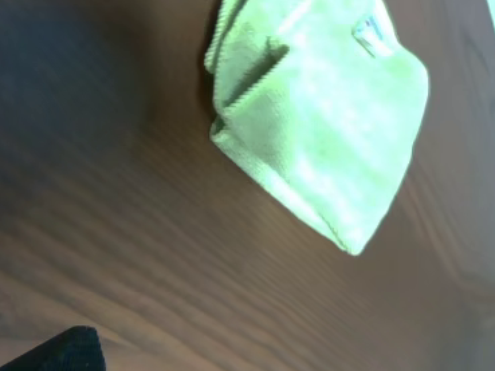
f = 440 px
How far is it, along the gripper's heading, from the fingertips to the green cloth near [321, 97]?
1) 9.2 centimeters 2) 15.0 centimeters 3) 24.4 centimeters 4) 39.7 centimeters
2) 15.0 centimeters
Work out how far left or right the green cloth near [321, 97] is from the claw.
right: 1.5 centimeters
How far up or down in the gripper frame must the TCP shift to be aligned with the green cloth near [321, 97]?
up: 1.7 centimeters
